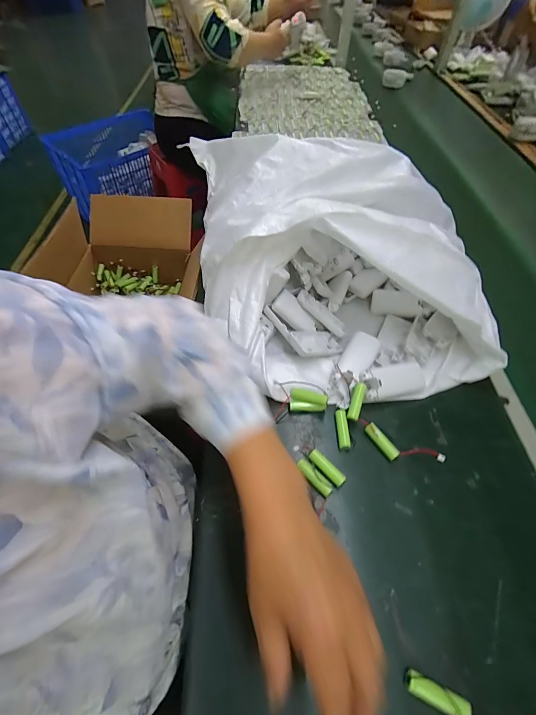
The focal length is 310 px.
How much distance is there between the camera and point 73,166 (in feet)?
5.04

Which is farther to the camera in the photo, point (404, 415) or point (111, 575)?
point (404, 415)

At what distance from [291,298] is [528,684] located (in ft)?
1.56

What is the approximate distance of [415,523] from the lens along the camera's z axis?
0.35 m

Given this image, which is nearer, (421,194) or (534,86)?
(421,194)

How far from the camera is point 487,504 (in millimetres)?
364

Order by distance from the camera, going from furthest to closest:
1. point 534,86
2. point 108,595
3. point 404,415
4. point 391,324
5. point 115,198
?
point 534,86 > point 115,198 > point 391,324 > point 404,415 > point 108,595

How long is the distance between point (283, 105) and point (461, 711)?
4.554 ft

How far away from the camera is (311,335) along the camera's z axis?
0.48 m

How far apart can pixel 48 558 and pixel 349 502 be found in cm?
29.6

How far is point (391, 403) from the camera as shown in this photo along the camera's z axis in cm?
43.9

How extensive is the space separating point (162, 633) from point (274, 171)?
2.110 feet

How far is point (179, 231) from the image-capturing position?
85.6 cm

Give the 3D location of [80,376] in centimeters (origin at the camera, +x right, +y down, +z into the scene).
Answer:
(-12.0, 1.2, 20.2)

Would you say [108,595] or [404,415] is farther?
[404,415]

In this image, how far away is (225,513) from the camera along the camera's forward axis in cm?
36.3

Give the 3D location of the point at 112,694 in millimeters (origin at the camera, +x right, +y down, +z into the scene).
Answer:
(-94, 203, 190)

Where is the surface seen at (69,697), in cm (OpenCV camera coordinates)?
(-10.9, 18.7, 17.3)

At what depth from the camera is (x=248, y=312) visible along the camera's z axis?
1.414 feet

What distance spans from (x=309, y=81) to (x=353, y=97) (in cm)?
21.9

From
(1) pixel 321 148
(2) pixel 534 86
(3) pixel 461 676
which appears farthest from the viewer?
(2) pixel 534 86

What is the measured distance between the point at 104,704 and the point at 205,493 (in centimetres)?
19.5

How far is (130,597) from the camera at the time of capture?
0.679 ft
